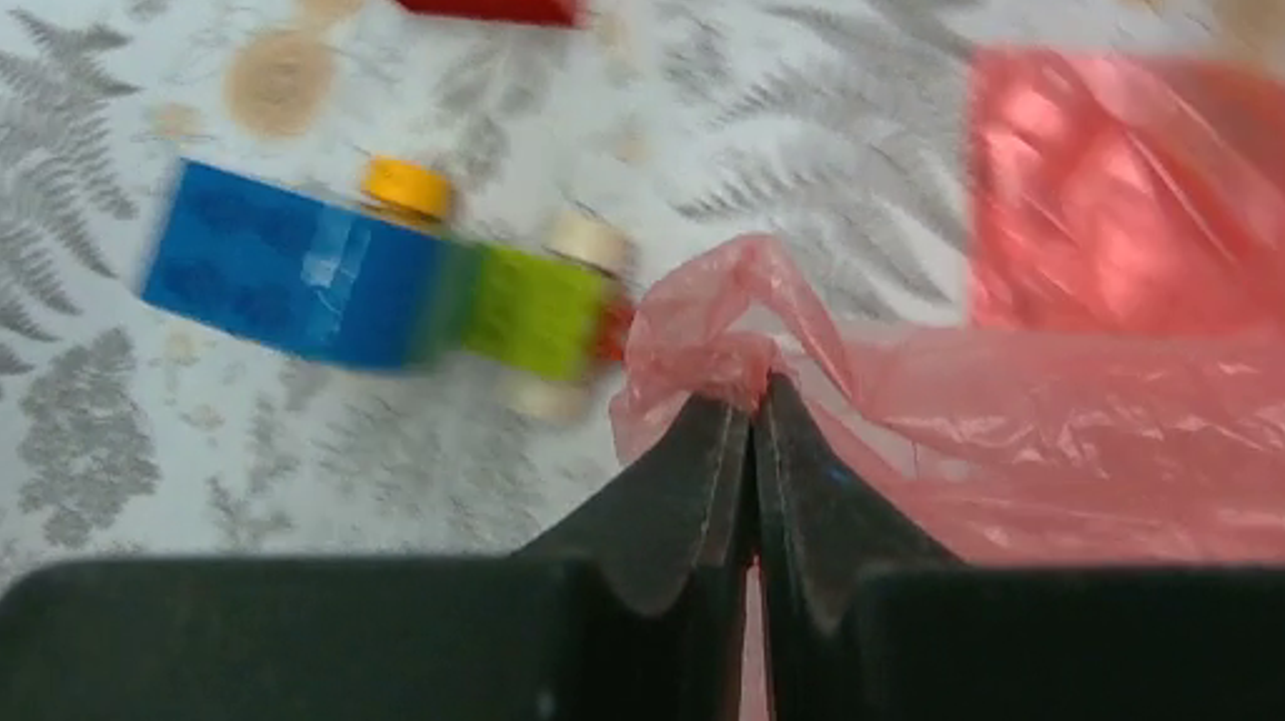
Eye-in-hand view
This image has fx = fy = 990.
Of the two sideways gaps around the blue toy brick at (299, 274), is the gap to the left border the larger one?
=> no
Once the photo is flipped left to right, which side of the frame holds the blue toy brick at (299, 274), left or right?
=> right
